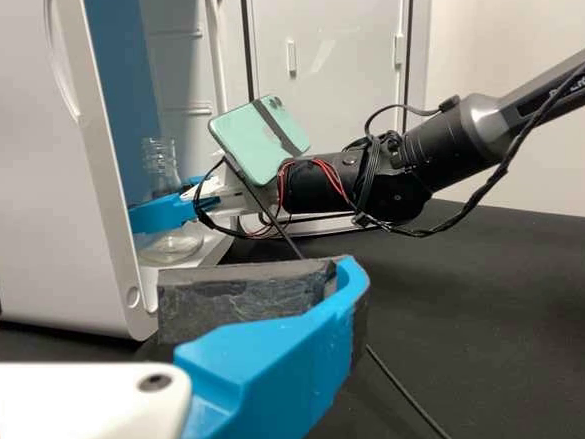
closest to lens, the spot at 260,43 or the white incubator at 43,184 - the white incubator at 43,184
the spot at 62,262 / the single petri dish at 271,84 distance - single petri dish not visible
